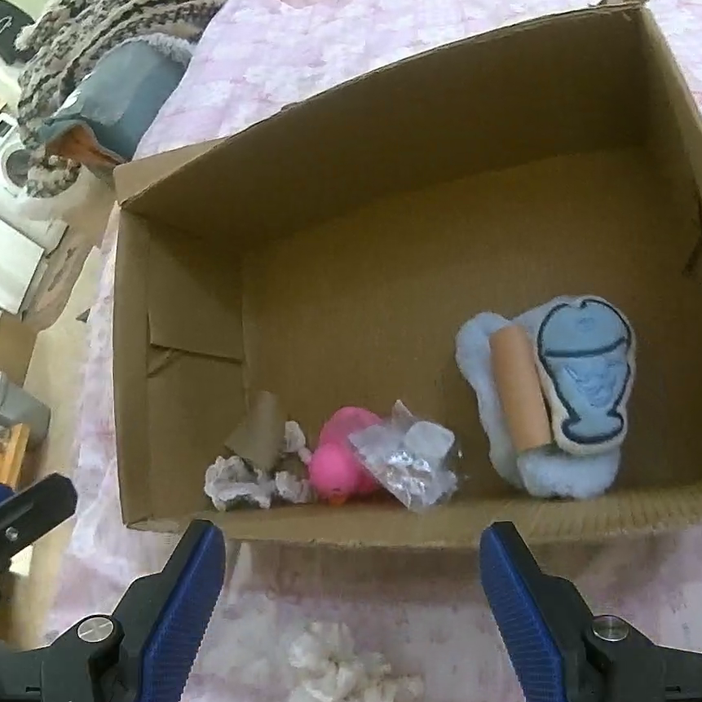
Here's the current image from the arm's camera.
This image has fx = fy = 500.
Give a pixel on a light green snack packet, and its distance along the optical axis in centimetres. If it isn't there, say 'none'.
none
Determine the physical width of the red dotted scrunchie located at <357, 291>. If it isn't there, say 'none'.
none
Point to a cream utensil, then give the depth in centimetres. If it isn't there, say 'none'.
none
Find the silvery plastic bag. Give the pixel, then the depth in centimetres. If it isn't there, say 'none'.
<408, 463>, 22.5cm
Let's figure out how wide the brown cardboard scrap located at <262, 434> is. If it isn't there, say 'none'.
Width-wise, the brown cardboard scrap located at <262, 434> comes in at 3.0cm.
